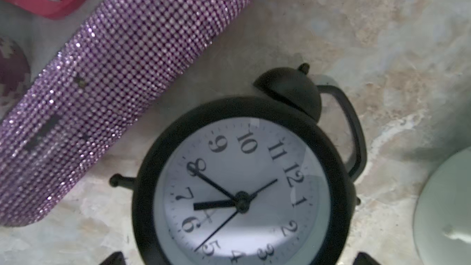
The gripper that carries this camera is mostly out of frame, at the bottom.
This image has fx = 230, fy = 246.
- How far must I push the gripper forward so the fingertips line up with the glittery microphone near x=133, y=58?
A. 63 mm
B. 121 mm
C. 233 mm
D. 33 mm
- D
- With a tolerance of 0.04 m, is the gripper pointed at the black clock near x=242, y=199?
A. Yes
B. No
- A
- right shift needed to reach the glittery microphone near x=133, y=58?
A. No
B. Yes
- A
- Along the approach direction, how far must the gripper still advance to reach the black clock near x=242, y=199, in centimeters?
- 1.3 cm.
